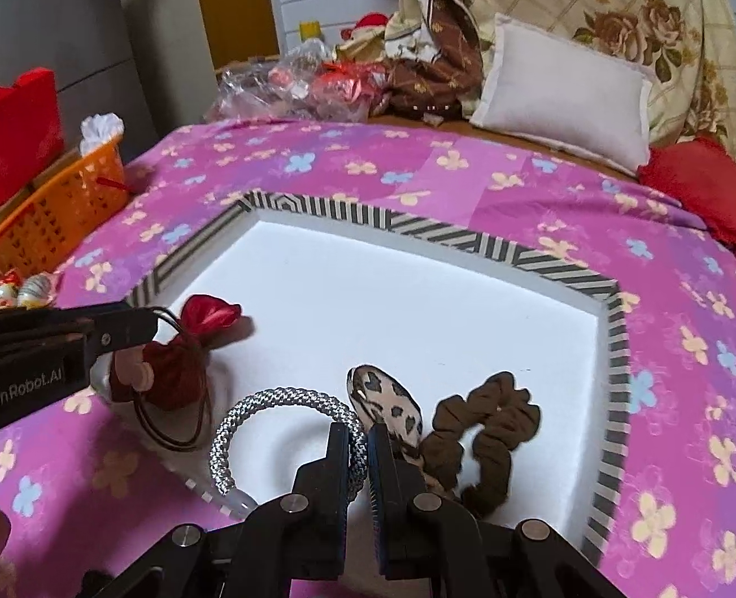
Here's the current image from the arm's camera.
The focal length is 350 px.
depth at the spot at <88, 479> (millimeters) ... 152
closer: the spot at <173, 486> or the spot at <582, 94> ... spot at <173, 486>
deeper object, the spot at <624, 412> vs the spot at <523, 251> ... spot at <523, 251>
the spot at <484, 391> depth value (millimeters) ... 170
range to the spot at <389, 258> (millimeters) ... 278
